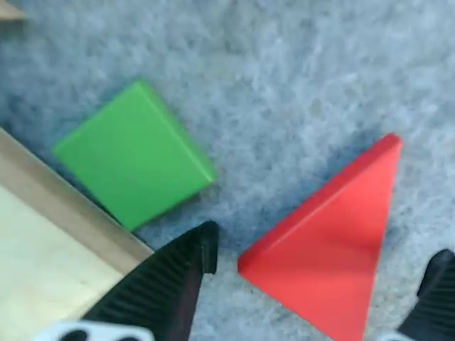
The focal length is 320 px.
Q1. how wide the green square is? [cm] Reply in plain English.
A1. About 3.5 cm.

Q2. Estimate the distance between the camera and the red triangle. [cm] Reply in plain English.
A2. The red triangle sits about 10.7 cm away.

